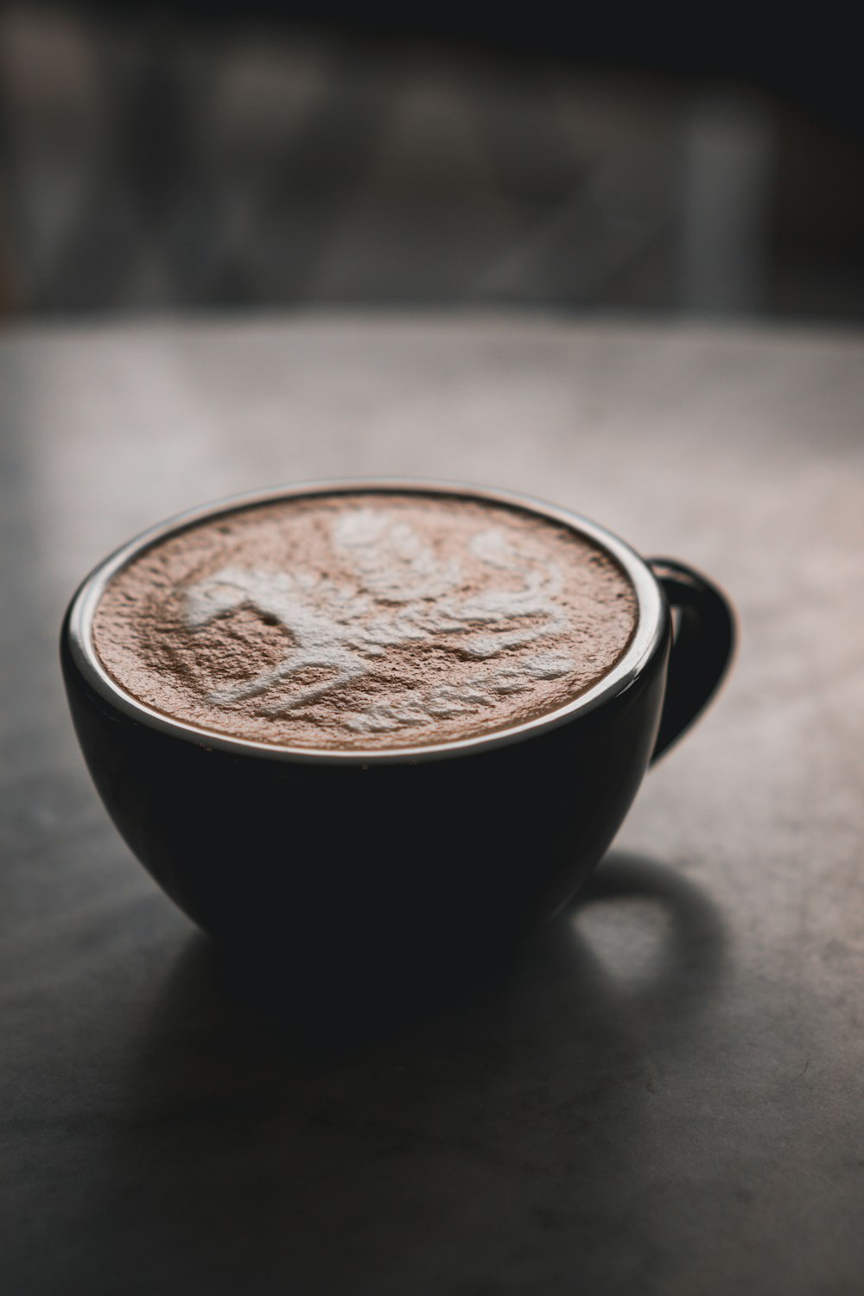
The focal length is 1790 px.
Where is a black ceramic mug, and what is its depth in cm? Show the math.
Pixel: (393, 808)
Edge pixels: (123, 834), (703, 704)
Size in pixels = sqrt((703 - 123)^2 + (834 - 704)^2) = 594 px
Real size ≈ 9.8 cm
Distance = focal length * real size / size in pixels = 1790 * 9.8 / 594 = 29.5 cm
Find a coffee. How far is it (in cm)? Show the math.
Pixel: (365, 619)
Edge pixels: (93, 630), (633, 611)
Size in pixels = sqrt((633 - 93)^2 + (630 - 611)^2) = 540 px
Real size ≈ 9.9 cm
Distance = focal length * real size / size in pixels = 1790 * 9.9 / 540 = 32.8 cm
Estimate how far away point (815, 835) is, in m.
0.361
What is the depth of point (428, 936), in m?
0.300
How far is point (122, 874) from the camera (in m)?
0.355
